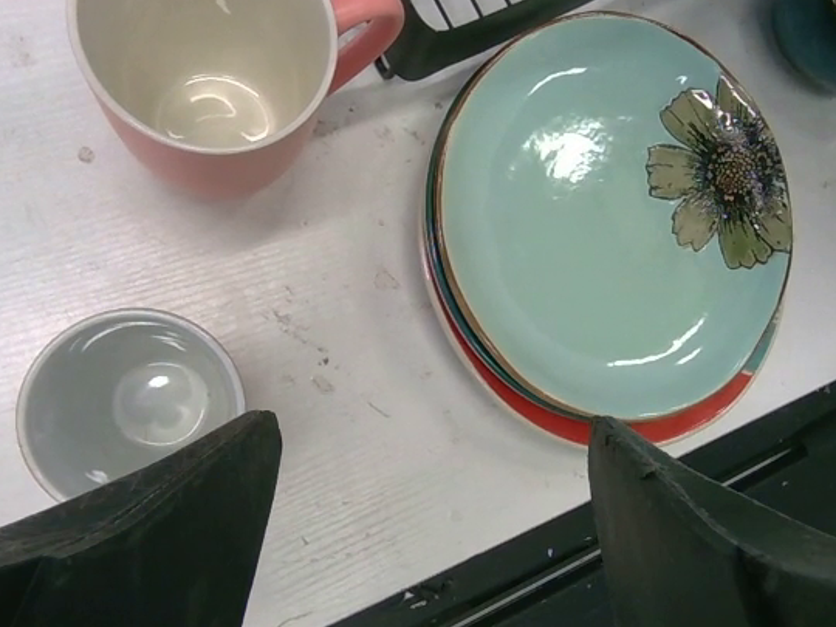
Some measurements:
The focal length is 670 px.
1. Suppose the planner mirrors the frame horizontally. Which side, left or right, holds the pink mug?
right
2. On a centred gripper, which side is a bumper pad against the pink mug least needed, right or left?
right
